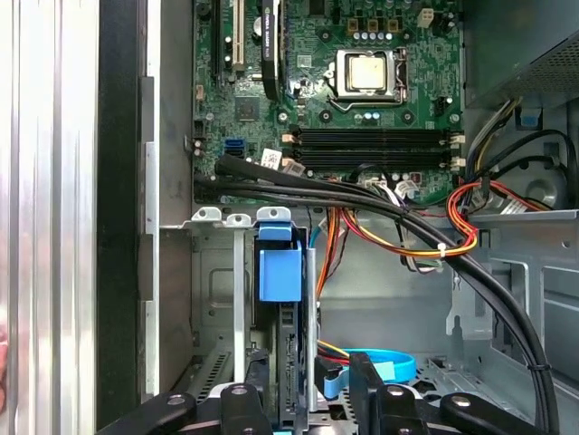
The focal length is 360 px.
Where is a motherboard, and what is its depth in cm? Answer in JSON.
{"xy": [312, 88], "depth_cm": 32.5}
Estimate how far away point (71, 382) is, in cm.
33.6
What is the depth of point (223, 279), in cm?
33.5
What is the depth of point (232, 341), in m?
0.333
